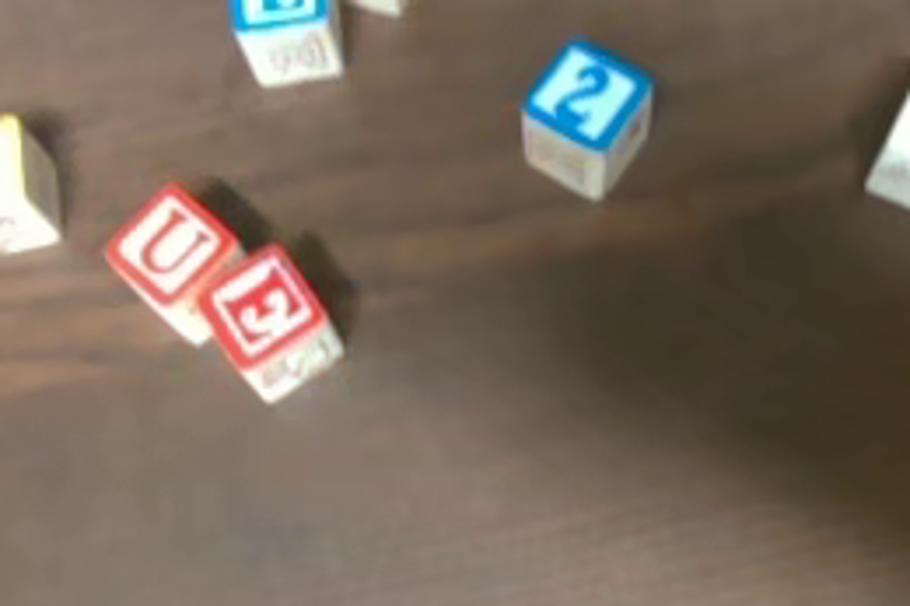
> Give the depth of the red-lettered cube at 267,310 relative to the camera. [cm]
33.0 centimeters.
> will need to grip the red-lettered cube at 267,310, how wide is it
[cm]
2.9 centimeters.
